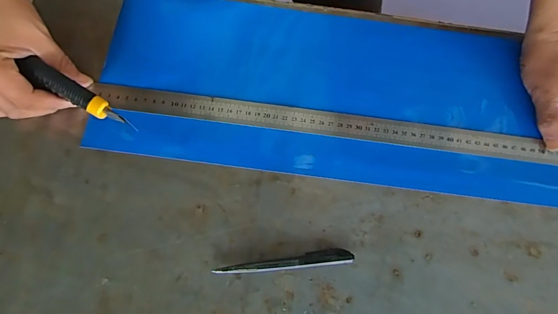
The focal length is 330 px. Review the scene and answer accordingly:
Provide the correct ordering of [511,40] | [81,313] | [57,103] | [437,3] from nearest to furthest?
[81,313] → [57,103] → [511,40] → [437,3]

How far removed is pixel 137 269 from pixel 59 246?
7.8 centimetres

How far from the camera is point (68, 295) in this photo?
301mm

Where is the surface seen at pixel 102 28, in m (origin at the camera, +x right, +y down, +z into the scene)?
(-0.204, -0.149, 0.384)

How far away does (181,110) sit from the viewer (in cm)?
35.8

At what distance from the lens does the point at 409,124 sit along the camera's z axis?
1.193 ft

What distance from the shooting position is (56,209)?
1.062 feet

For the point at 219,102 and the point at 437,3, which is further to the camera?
the point at 437,3

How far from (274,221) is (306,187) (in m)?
0.047

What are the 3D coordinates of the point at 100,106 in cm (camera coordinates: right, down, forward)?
(-16.6, -4.6, 30.8)

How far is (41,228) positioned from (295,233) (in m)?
0.244

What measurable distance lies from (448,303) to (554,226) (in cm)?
14.2

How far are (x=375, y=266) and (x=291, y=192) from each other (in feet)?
0.350

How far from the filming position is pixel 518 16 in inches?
18.34

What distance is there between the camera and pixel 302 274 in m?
0.313

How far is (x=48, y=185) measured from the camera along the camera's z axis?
0.330 meters

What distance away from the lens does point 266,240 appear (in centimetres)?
32.3

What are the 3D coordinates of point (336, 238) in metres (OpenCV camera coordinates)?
(0.056, 0.080, 0.326)

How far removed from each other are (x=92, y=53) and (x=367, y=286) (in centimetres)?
38.5

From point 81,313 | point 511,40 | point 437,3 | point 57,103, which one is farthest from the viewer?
point 437,3

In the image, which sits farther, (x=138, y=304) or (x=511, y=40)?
(x=511, y=40)

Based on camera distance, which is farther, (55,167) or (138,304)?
(55,167)

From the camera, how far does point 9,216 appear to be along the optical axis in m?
0.320
